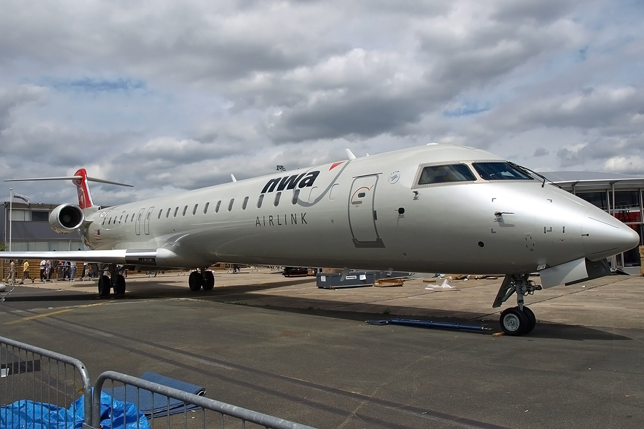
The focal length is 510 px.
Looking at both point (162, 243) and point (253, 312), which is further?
point (162, 243)

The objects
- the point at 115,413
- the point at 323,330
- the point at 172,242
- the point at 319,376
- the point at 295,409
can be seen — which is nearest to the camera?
the point at 115,413

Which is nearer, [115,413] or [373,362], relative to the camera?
[115,413]

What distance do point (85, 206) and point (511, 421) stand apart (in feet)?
82.9

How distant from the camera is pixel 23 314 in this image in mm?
13406

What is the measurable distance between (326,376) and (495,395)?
2.01m

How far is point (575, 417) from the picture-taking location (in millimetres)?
4582

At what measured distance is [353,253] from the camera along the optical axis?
10805mm

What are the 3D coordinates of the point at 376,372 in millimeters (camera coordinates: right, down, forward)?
(686, 1989, 6414)

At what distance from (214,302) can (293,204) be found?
17.8 ft

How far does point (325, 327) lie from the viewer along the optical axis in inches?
397

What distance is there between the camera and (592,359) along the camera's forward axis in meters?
6.82

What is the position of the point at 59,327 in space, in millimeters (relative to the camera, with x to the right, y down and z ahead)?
(-5475, 2370, 10641)

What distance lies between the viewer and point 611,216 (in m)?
8.17

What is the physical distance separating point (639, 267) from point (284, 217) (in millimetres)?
27502

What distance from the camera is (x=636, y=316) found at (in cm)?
1089

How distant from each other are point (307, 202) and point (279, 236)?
1.32 meters

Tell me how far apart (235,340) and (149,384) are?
5898 mm

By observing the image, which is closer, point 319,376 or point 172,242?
point 319,376

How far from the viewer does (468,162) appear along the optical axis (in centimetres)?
923

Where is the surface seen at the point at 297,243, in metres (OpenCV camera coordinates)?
(-0.57, 0.69, 11.96)

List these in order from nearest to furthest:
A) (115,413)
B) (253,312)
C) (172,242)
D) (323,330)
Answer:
(115,413)
(323,330)
(253,312)
(172,242)

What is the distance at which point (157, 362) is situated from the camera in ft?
23.5
